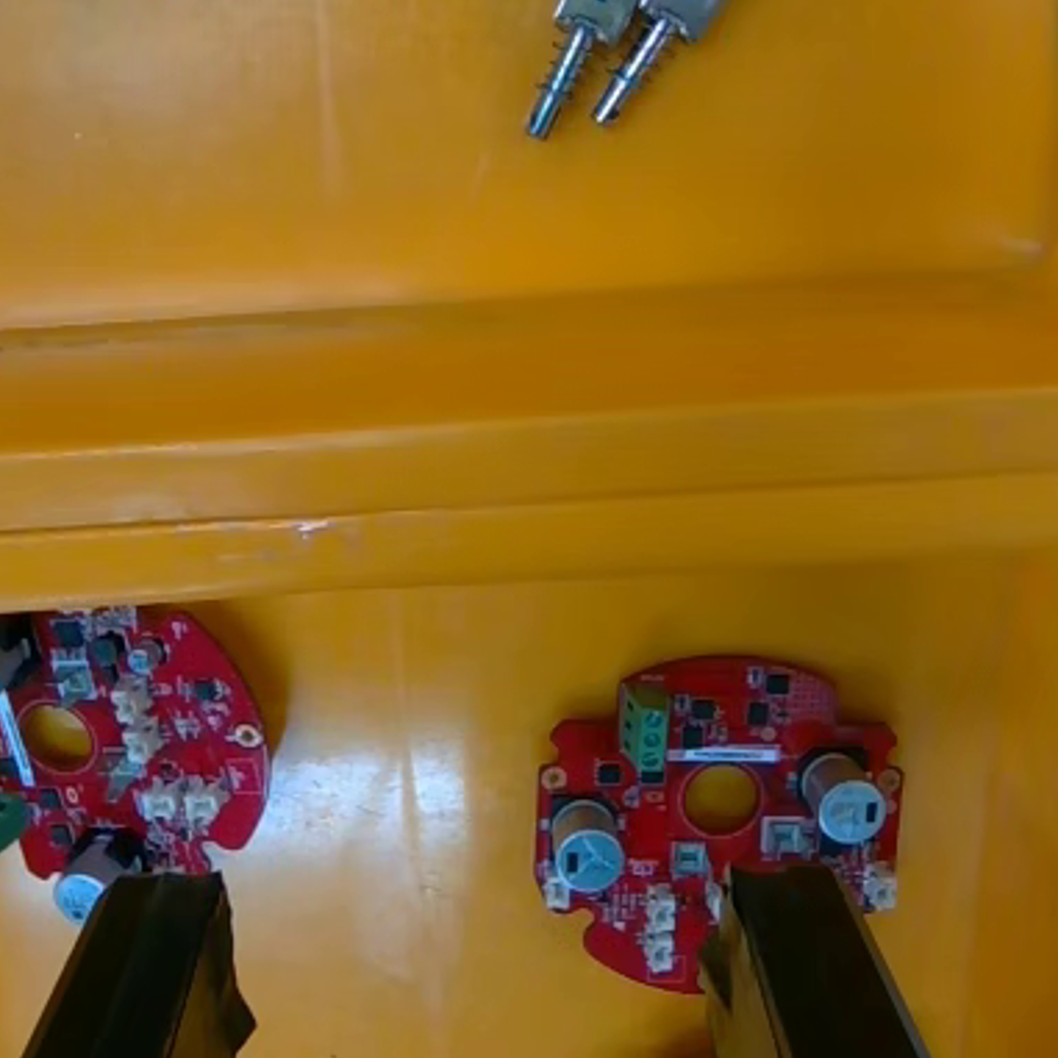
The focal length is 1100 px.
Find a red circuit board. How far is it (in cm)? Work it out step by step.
Location: (667, 895)
Endpoints: (537, 826), (898, 826)
Apparent span = 898 - 537 = 361 px
True span ≈ 9.2 cm
Depth = focal length · true span / apparent span = 1100 · 9.2 / 361 = 28.0 cm
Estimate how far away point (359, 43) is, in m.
0.22
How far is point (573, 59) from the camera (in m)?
0.21
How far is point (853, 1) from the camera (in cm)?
21.9
